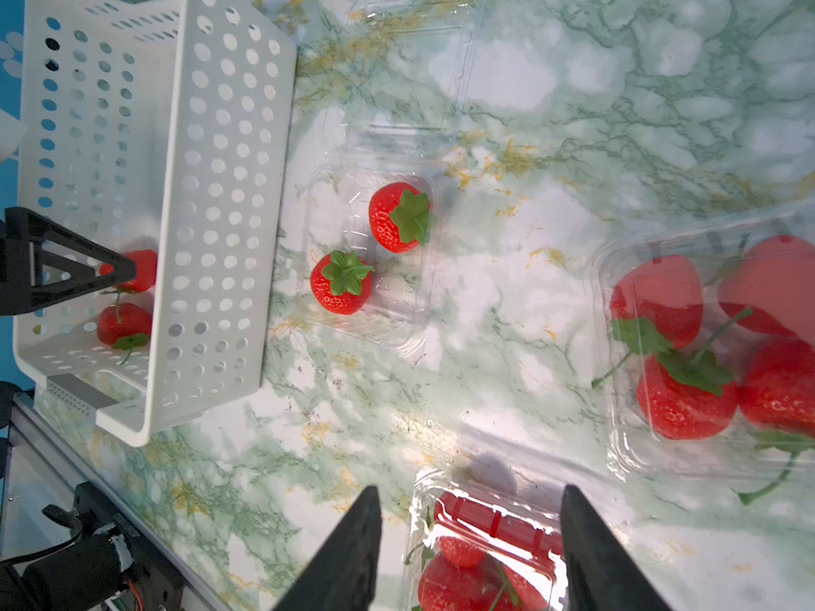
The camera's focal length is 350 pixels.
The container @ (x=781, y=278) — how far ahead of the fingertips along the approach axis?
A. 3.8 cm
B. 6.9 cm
B.

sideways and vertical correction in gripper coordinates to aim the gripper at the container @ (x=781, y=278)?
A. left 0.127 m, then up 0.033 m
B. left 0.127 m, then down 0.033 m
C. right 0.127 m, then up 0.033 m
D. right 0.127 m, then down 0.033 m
C.

